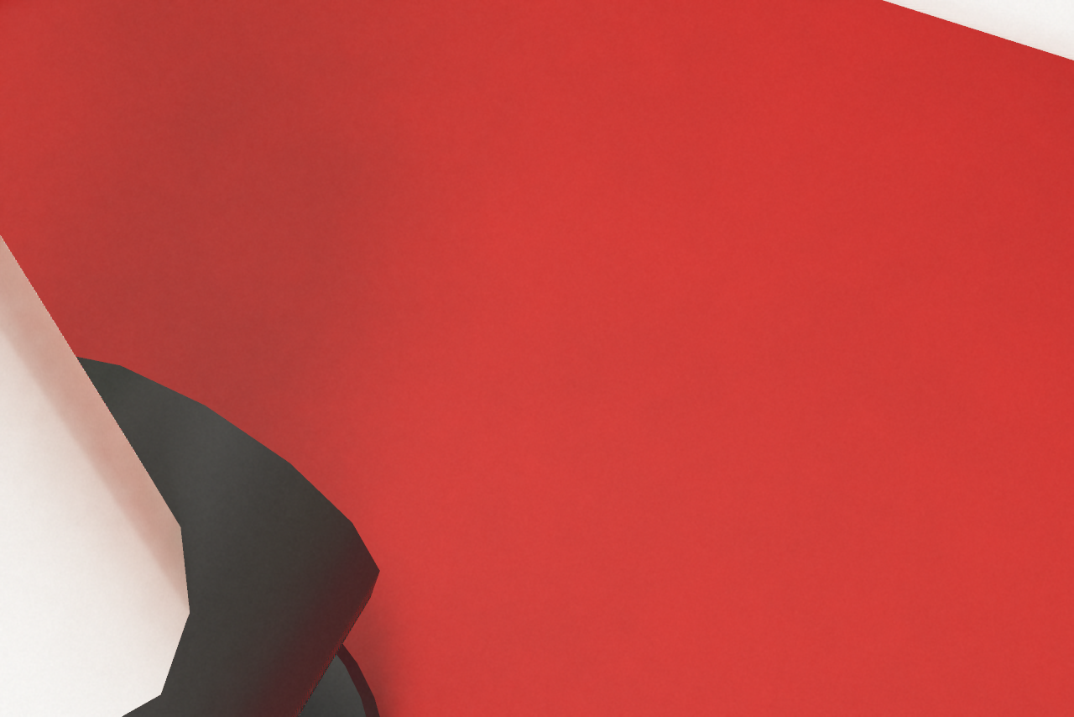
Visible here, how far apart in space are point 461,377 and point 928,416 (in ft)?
0.545

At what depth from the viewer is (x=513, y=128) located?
674 mm

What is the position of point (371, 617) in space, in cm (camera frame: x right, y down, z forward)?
(-5.5, 8.6, 57.1)

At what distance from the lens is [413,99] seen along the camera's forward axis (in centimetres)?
68.1

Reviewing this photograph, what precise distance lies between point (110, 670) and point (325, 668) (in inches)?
3.44

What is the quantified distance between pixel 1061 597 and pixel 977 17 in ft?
1.480

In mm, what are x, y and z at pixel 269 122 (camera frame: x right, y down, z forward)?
(-105, -93, 675)

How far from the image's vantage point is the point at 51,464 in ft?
1.056

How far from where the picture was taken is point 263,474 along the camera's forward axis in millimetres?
406

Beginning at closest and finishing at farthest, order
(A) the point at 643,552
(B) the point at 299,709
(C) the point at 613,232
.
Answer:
(B) the point at 299,709
(A) the point at 643,552
(C) the point at 613,232

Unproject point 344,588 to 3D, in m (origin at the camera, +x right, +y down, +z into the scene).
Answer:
(-0.048, 0.057, 0.427)

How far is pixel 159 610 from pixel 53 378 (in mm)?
75

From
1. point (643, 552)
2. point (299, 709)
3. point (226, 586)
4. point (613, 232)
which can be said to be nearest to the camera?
point (226, 586)

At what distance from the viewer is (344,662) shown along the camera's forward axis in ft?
1.727

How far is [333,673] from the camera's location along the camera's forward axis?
524 mm

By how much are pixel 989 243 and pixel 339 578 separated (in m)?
0.326

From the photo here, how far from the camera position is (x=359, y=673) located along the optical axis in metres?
0.527

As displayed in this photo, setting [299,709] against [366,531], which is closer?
[299,709]

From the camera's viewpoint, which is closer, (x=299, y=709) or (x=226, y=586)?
(x=226, y=586)

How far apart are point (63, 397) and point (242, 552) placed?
0.086 meters

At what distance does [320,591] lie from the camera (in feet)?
1.368

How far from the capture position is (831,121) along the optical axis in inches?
26.58

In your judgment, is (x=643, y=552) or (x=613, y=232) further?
(x=613, y=232)
